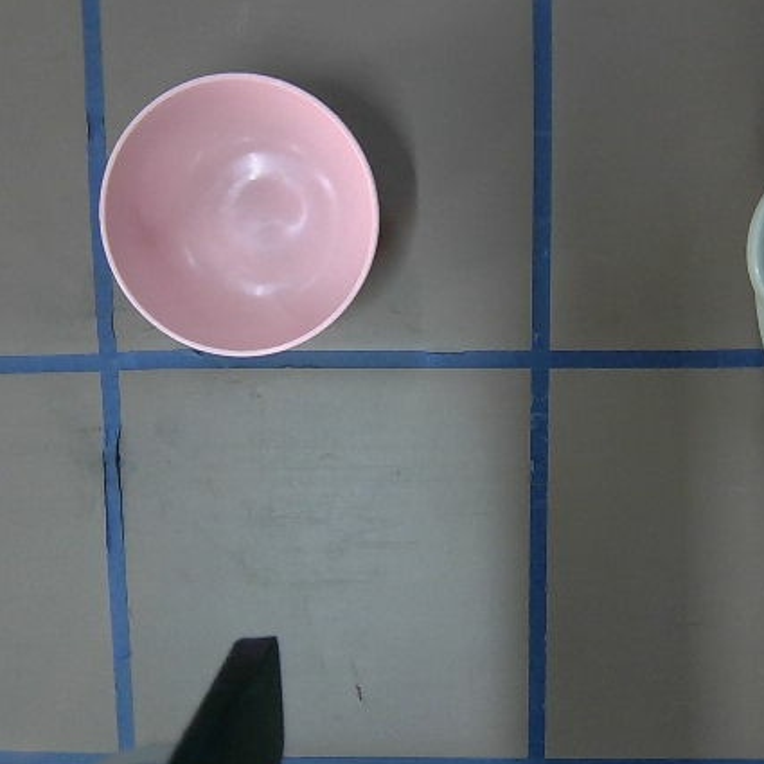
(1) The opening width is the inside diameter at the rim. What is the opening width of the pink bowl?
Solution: About 12.5 cm.
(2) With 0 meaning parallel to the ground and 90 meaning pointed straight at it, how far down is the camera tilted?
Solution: About 79°.
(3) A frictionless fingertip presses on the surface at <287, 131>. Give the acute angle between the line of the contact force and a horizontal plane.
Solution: About 36°.
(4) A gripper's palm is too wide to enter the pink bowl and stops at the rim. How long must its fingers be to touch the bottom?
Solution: About 4.7 cm.
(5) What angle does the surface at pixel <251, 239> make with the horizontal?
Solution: About 2°.
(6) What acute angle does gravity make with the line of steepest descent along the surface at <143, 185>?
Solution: About 25°.
